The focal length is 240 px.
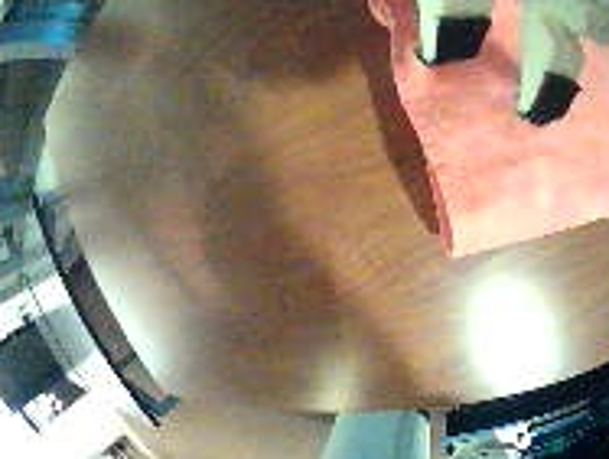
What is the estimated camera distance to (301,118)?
168mm

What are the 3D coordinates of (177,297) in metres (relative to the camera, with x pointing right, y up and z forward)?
(-0.151, -0.077, 0.258)

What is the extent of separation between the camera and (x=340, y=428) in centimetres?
90.8

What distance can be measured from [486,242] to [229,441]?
281.5cm

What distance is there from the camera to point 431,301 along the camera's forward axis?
0.163 m

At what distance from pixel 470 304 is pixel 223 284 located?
0.709 feet

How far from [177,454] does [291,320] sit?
4920 mm

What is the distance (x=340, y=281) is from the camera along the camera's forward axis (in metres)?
0.185

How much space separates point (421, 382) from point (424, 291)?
0.304 feet

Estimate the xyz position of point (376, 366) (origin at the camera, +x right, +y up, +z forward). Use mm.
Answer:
(66, -119, 190)

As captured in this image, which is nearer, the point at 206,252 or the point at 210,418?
the point at 206,252

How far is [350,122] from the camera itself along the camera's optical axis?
0.158 meters

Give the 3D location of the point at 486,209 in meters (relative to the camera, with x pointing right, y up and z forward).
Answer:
(0.086, 0.013, 0.102)

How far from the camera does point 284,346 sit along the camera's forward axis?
220 mm

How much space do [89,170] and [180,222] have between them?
19.7cm

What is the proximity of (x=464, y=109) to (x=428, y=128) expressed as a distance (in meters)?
0.022

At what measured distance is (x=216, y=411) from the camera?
1683mm

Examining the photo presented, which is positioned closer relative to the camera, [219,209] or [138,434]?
[219,209]

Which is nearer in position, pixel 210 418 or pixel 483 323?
pixel 483 323

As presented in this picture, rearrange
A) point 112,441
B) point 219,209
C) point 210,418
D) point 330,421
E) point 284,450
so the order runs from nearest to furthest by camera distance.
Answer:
point 219,209 < point 330,421 < point 284,450 < point 210,418 < point 112,441

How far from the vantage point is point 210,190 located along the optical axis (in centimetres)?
20.7

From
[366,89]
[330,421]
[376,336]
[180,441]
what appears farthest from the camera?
[180,441]

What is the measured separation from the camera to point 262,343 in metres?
0.229
